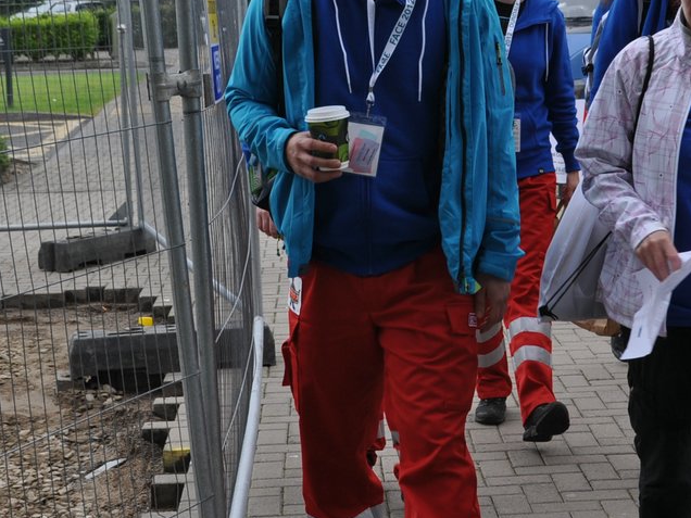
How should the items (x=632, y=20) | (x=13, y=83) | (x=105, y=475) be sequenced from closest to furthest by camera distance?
1. (x=13, y=83)
2. (x=632, y=20)
3. (x=105, y=475)

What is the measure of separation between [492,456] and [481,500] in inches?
20.8

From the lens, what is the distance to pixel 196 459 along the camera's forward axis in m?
3.84

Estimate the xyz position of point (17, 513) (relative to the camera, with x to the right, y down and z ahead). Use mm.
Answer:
(-1149, 893, 5330)

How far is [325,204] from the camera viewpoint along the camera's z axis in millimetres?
3795

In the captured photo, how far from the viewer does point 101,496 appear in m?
5.79

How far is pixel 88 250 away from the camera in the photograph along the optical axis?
23.0 ft

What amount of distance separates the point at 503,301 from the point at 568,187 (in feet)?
7.22

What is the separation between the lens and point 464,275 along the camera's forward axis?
3753 mm

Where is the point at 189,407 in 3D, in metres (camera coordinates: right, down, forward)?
(-0.39, 0.38, 3.79)

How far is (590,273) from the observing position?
393 cm

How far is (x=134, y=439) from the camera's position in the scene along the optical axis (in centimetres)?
531

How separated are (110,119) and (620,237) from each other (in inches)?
60.1

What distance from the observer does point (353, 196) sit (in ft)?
12.4

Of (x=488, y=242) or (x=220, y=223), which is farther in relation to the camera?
(x=220, y=223)

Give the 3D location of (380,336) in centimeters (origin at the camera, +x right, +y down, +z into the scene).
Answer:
(10, 20, 388)

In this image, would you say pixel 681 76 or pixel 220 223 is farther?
pixel 220 223

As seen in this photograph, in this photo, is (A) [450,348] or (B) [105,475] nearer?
(A) [450,348]

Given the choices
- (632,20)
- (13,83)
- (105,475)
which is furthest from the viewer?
(105,475)

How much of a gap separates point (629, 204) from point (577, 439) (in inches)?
98.2

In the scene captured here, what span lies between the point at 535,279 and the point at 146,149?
2.28 meters

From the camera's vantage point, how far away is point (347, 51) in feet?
12.5

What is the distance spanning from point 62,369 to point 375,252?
3494 millimetres
